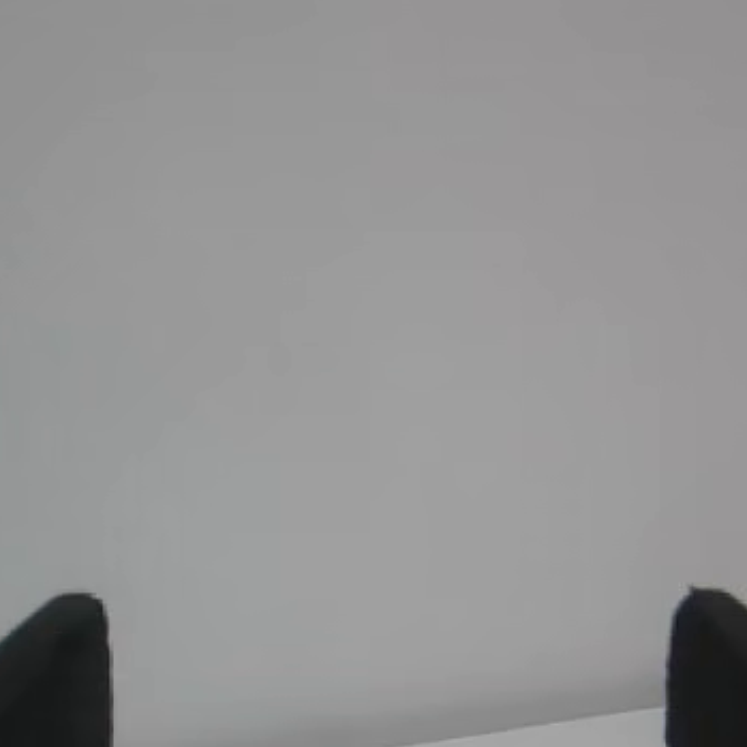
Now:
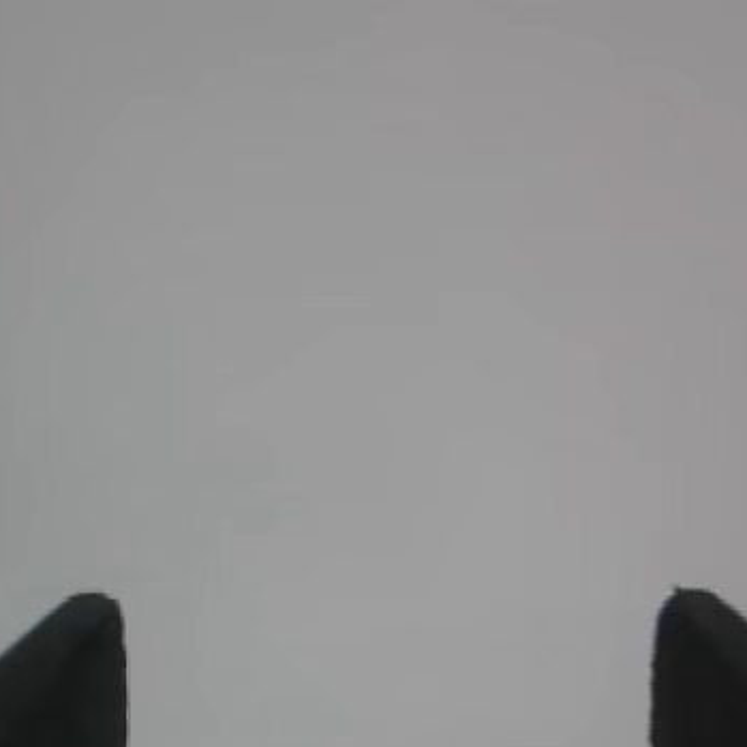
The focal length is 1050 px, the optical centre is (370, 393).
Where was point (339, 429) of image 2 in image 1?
[268, 308]
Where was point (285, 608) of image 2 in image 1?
[210, 501]
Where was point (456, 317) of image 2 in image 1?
[396, 189]
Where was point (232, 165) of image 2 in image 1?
[150, 6]
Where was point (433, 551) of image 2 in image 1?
[367, 442]
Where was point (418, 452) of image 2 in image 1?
[353, 336]
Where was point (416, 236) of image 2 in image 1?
[353, 96]
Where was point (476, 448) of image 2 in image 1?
[414, 333]
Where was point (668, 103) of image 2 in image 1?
out of view
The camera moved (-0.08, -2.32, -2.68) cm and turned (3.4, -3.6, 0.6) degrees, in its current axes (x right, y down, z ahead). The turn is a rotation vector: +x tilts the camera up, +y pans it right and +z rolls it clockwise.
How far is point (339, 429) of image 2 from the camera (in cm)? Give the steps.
Same point in image 1: (268, 308)
Lens distortion: small
Without the rotation = (268, 308) rotated by (-3.4, 3.6, -0.6) degrees = (334, 371)
Parallax in y = 371 − 429 = -58 px
Pixels from centre = 371 − 393 = -22 px
Depth = (focal length × move down − pixels from centre × move ahead) / parallax = (1050 × (-2.32) − (-22) × (-2.68)) / (-58) = (-2436 − 58.96) / (-58) = -2494.96 / (-58) = 43.0 cm
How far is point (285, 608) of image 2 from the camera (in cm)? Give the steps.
Same point in image 1: (210, 501)
Lens distortion: small
Without the rotation = (210, 501) rotated by (-3.4, 3.6, -0.6) degrees = (277, 565)
Parallax in y = 565 − 608 = -43 px
Pixels from centre = 565 − 393 = 172 px
Depth = (focal length × move down − pixels from centre × move ahead) / parallax = (1050 × (-2.32) − 172 × (-2.68)) / (-43) = (-2436 − (-460.96)) / (-43) = -1975.04 / (-43) = 45.9 cm
